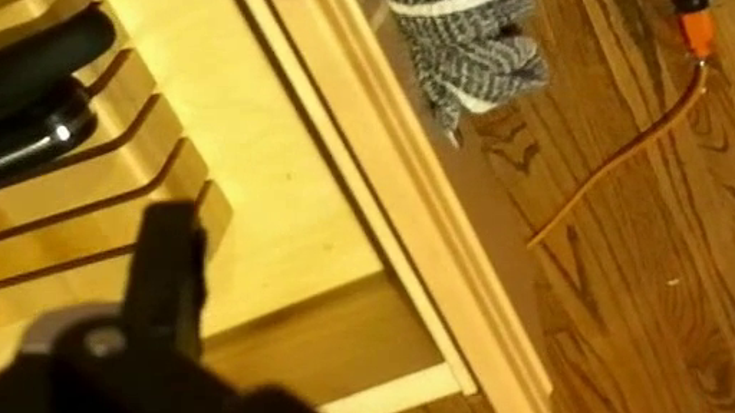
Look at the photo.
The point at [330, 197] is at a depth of 45.7 cm.
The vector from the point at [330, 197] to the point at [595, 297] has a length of 103.3 cm.
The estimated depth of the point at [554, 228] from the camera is 138.4 cm.
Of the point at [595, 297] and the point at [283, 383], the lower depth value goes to the point at [283, 383].
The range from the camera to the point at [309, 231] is 46.8 cm.
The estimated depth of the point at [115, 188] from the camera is 41.3 cm.
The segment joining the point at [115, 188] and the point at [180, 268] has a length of 28.9 cm.
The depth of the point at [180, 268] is 13.4 cm.
